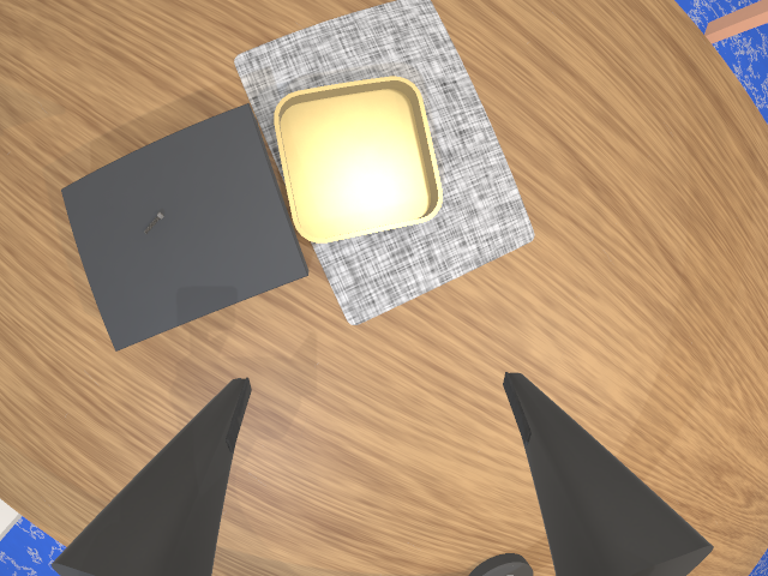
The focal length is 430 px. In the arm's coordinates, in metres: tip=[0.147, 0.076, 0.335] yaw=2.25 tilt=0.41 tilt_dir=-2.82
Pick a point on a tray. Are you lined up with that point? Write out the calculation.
Tray: at (357, 159)
Spot straight below the gripper: (329, 280)
Error right in the image ≈ 0.026 m
Error up in the image ≈ 0.107 m
Image right, in the arm's axes = (cos(yaw), sin(yaw)) = (cos(2.25), sin(2.25)) = (-0.628, 0.778)
Image up, in the arm's axes = (-sin(yaw), cos(yaw)) = (-0.778, -0.628)
Move = error right * image right + error up * image up = 0.026 * (-0.628, 0.778) + 0.107 * (-0.778, -0.628) = (-0.100, -0.047) m
Target = tip + move = (0.147, 0.076) + (-0.100, -0.047) = (0.047, 0.029) m
Length of the move = sqrt((-0.100)^2 + (-0.047)^2) = 0.110 m
Lined up (within 0.02 m)? 0.110 >= 0.02, so no
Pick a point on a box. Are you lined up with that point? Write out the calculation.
Box: at (197, 234)
Spot straight below the gripper: (329, 280)
Error right in the image ≈ -0.102 m
Error up in the image ≈ 0.044 m
Image right, in the arm's axes = (cos(yaw), sin(yaw)) = (cos(2.25), sin(2.25)) = (-0.628, 0.778)
Image up, in the arm's axes = (-sin(yaw), cos(yaw)) = (-0.778, -0.628)
Move = error right * image right + error up * image up = -0.102 * (-0.628, 0.778) + 0.044 * (-0.778, -0.628) = (0.030, -0.107) m
Target = tip + move = (0.147, 0.076) + (0.030, -0.107) = (0.177, -0.031) m
Length of the move = sqrt(0.030^2 + (-0.107)^2) = 0.111 m
Lined up (within 0.02 m)? 0.111 >= 0.02, so no
